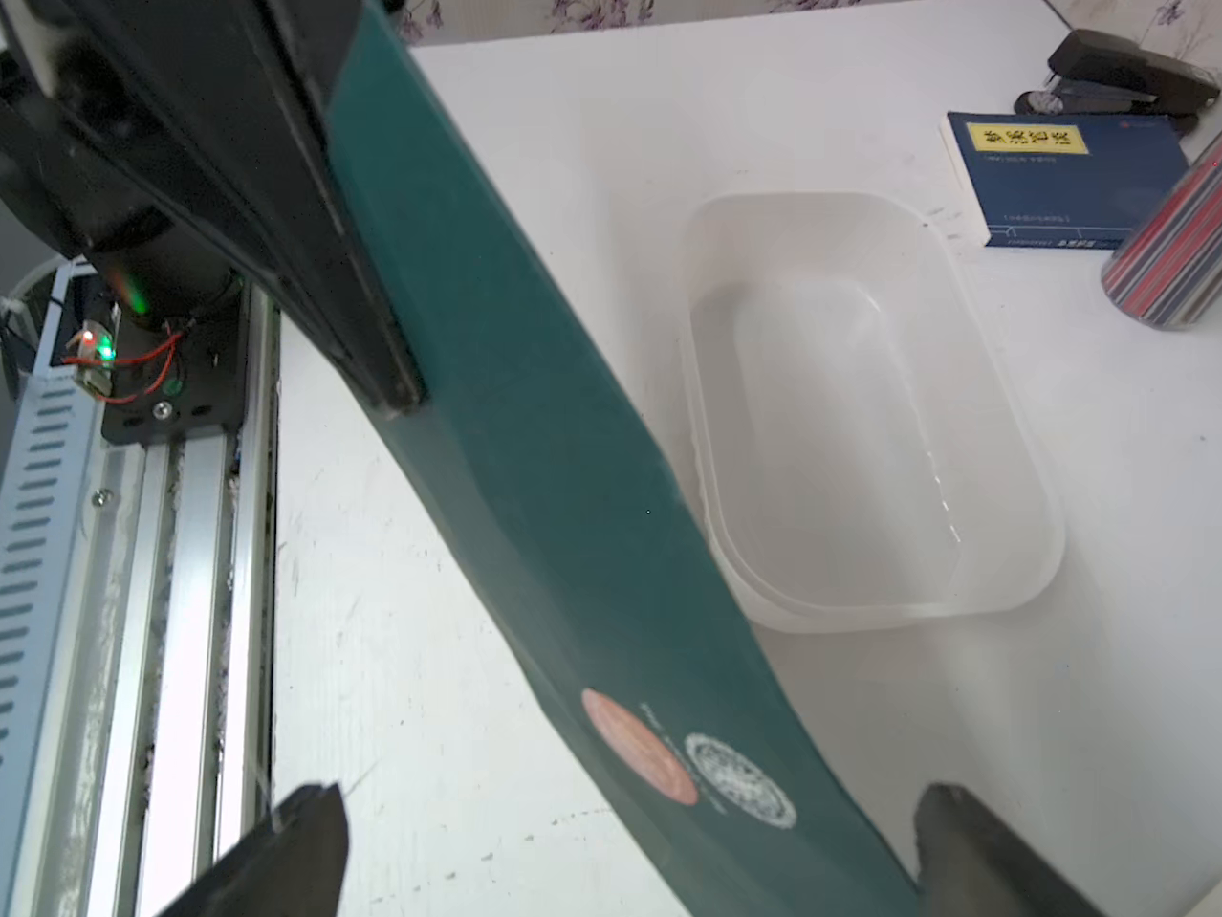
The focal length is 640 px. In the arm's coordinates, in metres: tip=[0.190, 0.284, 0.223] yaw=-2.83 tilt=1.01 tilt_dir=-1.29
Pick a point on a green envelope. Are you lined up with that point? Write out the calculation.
Green envelope: pixel (601, 542)
Spot straight below the gripper: (590, 852)
Error right in the picture: about -0.004 m
Error up in the picture: about 0.031 m
Picture right, in the arm's axes = (cos(yaw), sin(yaw)) = (cos(-2.83), sin(-2.83)) = (-0.952, -0.307)
Picture up, in the arm's axes = (-sin(yaw), cos(yaw)) = (0.307, -0.952)
Move = error right * picture right + error up * picture up = -0.004 * (-0.952, -0.307) + 0.031 * (0.307, -0.952) = (0.013, -0.028) m
New position = tip + move = (0.190, 0.284) + (0.013, -0.028) = (0.203, 0.256) m
Distance to move = sqrt(0.013^2 + (-0.028)^2) = 0.031 m
Lined up (within 0.02 m)? 0.031 >= 0.02, so no
